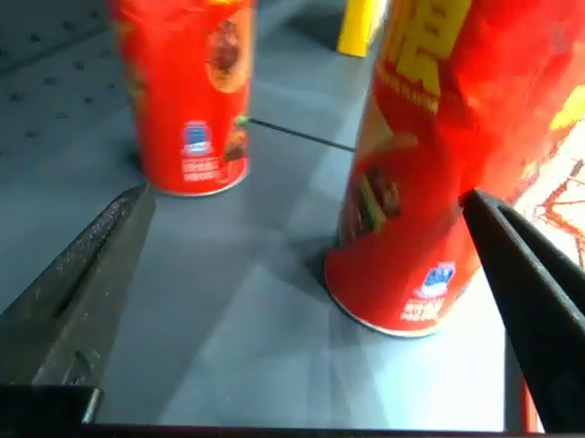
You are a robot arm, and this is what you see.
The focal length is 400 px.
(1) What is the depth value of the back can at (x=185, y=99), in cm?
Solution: 19.6 centimetres
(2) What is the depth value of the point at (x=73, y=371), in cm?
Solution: 7.6 centimetres
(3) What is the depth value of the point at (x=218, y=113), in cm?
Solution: 20.8 centimetres
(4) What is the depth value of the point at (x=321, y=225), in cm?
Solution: 23.2 centimetres
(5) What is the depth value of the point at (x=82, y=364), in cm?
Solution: 7.9 centimetres
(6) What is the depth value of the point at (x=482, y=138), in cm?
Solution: 11.6 centimetres
